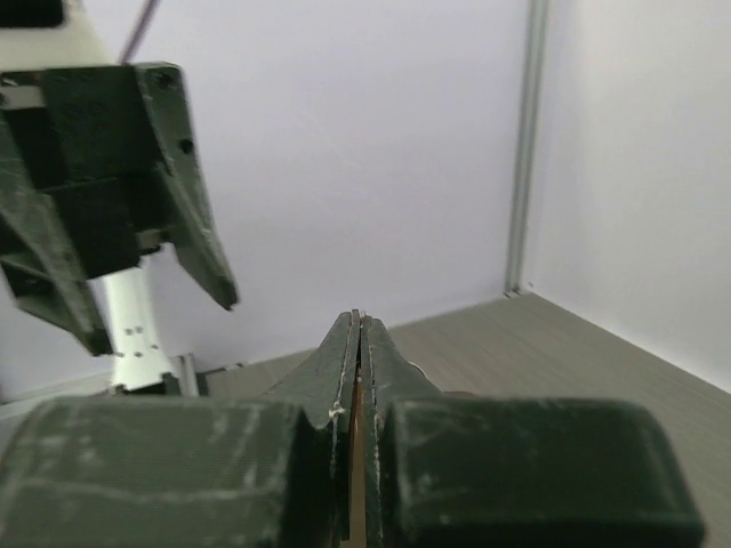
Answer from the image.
Question: Point 530,241 and point 628,352: distance? I need it in cm. Just the number.
Answer: 32.4

Question: How far off is point 270,254 from point 700,361? I need it in cm. Just the number.
Answer: 72.5

Question: Depth estimate for point 700,361, please. I need it in cm. Just the number.
Answer: 69.8

Question: Determine the distance from point 426,331 to point 234,231. I need it in cm. Just the number.
Answer: 39.4

